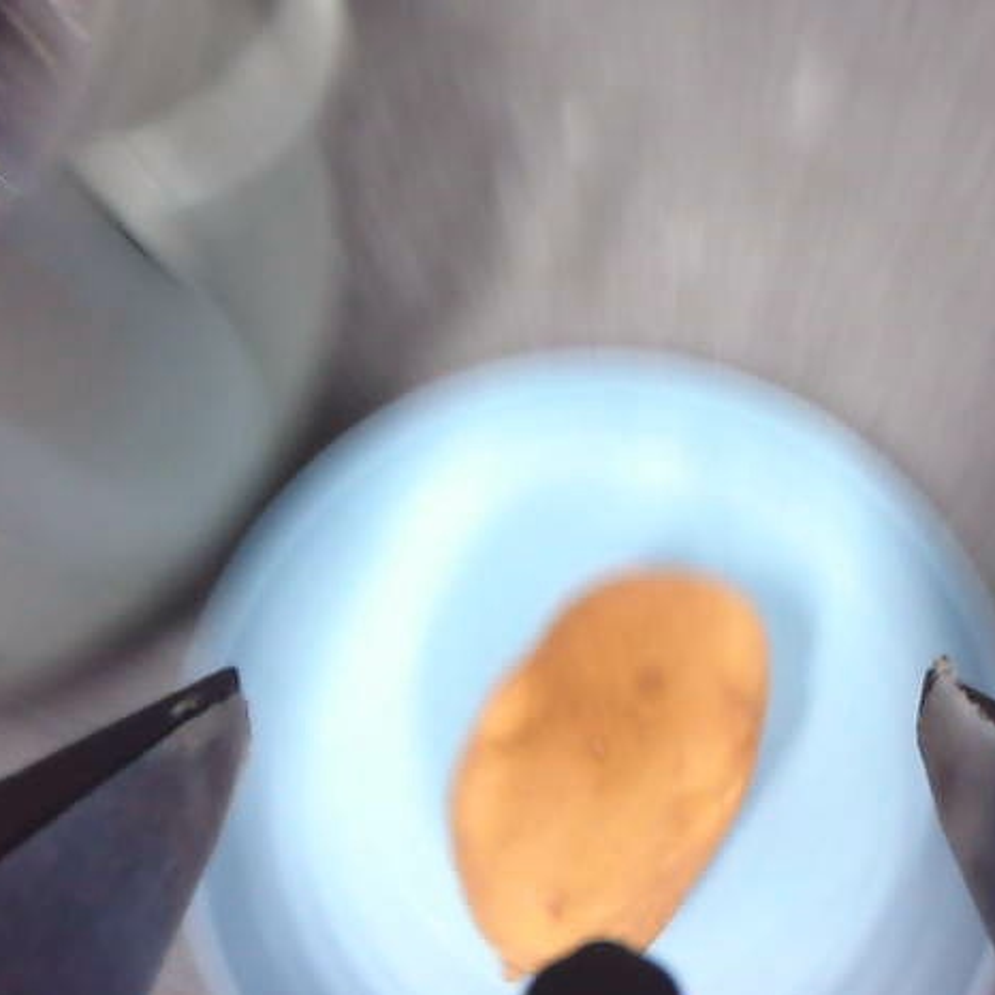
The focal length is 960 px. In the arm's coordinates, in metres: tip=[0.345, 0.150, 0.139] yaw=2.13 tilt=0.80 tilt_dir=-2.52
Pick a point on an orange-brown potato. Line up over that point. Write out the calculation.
Orange-brown potato: at (609, 756)
Where the gripper would land: (603, 773)
Error right in the picture ~ 0.001 m
Error up in the picture ~ 0.003 m
Picture right, in the arm's axes = (cos(yaw), sin(yaw)) = (cos(2.13), sin(2.13)) = (-0.531, 0.848)
Picture up, in the arm's axes = (-sin(yaw), cos(yaw)) = (-0.848, -0.531)
Move = error right * picture right + error up * picture up = 0.001 * (-0.531, 0.848) + 0.003 * (-0.848, -0.531) = (-0.003, -0.001) m
Target = tip + move = (0.345, 0.150) + (-0.003, -0.001) = (0.342, 0.149) m
Distance to move = sqrt((-0.003)**2 + (-0.001)**2) = 0.003 m
Lined up before the move (within 0.02 m)? 0.003 < 0.02, so yes
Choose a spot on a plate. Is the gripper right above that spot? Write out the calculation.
Plate: at (421, 556)
Where the gripper would land: (603, 773)
Error right in the picture ~ -0.052 m
Error up in the picture ~ 0.066 m
Picture right, in the arm's axes = (cos(yaw), sin(yaw)) = (cos(2.13), sin(2.13)) = (-0.531, 0.848)
Picture up, in the arm's axes = (-sin(yaw), cos(yaw)) = (-0.848, -0.531)
Move = error right * picture right + error up * picture up = -0.052 * (-0.531, 0.848) + 0.066 * (-0.848, -0.531) = (-0.028, -0.079) m
Target = tip + move = (0.345, 0.150) + (-0.028, -0.079) = (0.317, 0.071) m
Distance to move = sqrt((-0.028)**2 + (-0.079)**2) = 0.084 m
Lined up (within 0.02 m)? 0.084 >= 0.02, so no
